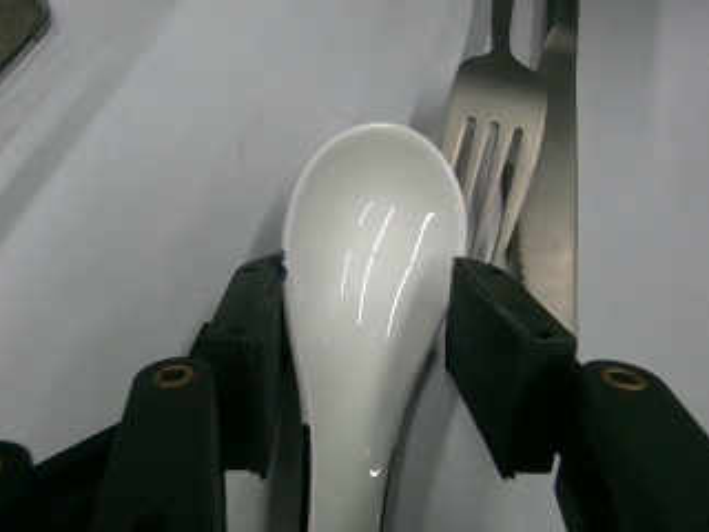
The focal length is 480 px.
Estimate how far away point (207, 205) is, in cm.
12.5
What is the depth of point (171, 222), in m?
0.12
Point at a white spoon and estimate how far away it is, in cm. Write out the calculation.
Position in the image: (375, 216)
Endpoints: (289, 328), (437, 328)
Size in pixels = 437 - 289 = 148 px
Actual size: about 2.9 cm
Depth = focal length * actual size / size in pixels = 480 * 2.9 / 148 = 9.4 cm
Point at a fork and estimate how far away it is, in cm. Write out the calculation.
Position in the image: (497, 111)
Endpoints: (448, 120), (539, 140)
Size in pixels = sqrt((539 - 448)^2 + (140 - 120)^2) = 93 px
Actual size: about 2.3 cm
Depth = focal length * actual size / size in pixels = 480 * 2.3 / 93 = 11.9 cm
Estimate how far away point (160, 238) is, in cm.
12.0
